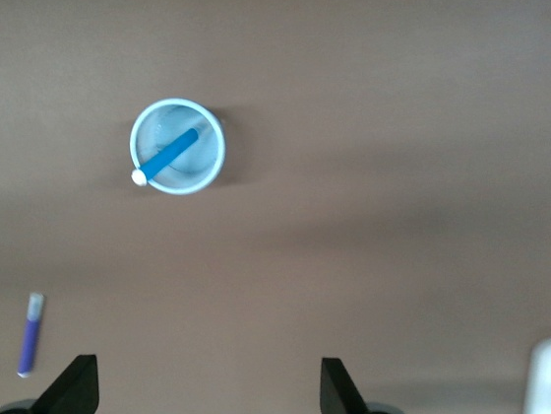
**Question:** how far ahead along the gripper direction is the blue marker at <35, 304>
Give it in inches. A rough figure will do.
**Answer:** 14 in.

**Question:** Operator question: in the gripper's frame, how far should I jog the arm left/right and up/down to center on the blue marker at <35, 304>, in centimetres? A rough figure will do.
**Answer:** 26 cm left, then 9 cm down.

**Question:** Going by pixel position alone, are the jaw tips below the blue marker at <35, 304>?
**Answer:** Yes.

